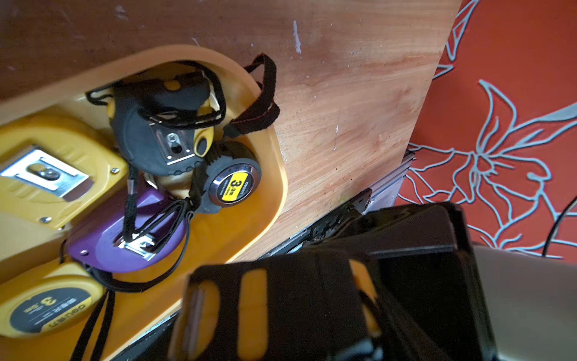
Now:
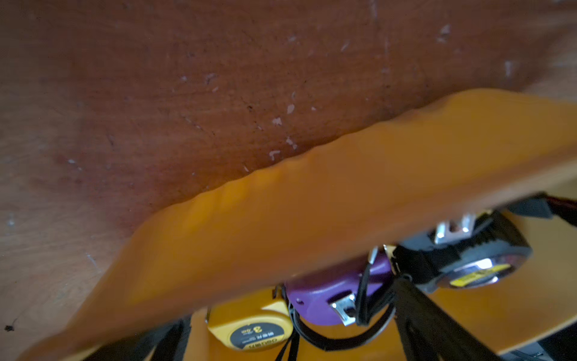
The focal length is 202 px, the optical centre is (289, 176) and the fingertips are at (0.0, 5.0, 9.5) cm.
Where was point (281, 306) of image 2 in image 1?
[73, 268]
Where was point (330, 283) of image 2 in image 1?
[105, 226]
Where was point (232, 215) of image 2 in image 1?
out of view
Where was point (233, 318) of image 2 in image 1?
[6, 298]
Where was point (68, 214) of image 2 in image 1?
out of view
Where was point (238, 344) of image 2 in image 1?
[29, 328]
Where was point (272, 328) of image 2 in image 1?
[69, 294]
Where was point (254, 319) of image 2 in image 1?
[37, 290]
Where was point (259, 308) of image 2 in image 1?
[42, 278]
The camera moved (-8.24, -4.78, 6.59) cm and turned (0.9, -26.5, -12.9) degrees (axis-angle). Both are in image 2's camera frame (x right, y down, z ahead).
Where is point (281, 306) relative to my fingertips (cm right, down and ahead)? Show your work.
Same point in image 1: (73, 268)
Lens distortion: small
With the camera's turn undone = (73, 268) rotated by (-0.9, 26.5, 12.9) degrees = (203, 217)
Disparity in y = 217 - 306 = -89 px
Pixels from centre = 217 - 176 = 41 px
Depth = (focal length * move down - pixels from centre * move ahead) / disparity = (202 * (-4.78) - 41 * 6.59) / (-89) = (-965.56 - 270.19) / (-89) = -1235.75 / (-89) = 13.9 cm
Right of the camera ≈ -0.6 cm
Down from the camera ≈ 8.4 cm
From the fingertips = (right, down, depth) - fingertips = (-0.6, 8.4, 13.9) - (0.0, 5.0, 9.5) = (-0.6, 3.4, 4.4) cm
Between the fingers? no
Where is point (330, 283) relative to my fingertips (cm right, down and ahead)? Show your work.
Same point in image 1: (105, 226)
Lens distortion: small
With the camera's turn undone = (105, 226) rotated by (-0.9, 26.5, 12.9) degrees = (226, 194)
Disparity in x = 226 - 330 = -104 px
Pixels from centre = 226 - 289 = -63 px
Depth = (focal length * move right - pixels from centre * move ahead) / disparity = (202 * (-8.24) - (-63) * 6.59) / (-104) = (-1664.48 - (-415.17)) / (-104) = -1249.31 / (-104) = 12.0 cm
Right of the camera ≈ 2.4 cm
Down from the camera ≈ 5.9 cm
From the fingertips = (right, down, depth) - fingertips = (2.4, 5.9, 12.0) - (0.0, 5.0, 9.5) = (2.4, 0.9, 2.5) cm
Between the fingers? no
